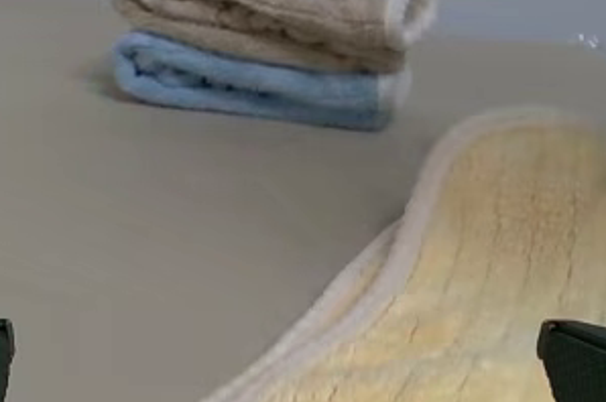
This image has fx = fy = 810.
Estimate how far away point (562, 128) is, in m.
0.31
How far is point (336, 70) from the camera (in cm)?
39.6
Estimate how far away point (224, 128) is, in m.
0.40
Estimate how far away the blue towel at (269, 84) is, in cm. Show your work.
Physical span ≈ 14.5 cm
Edges: (115, 63), (396, 103)
Span in pixels = √((396 - 115)² + (103 - 63)²) = 284 px
Depth = focal length · physical span / span in pixels = 810 · 14.5 / 284 = 41.4 cm
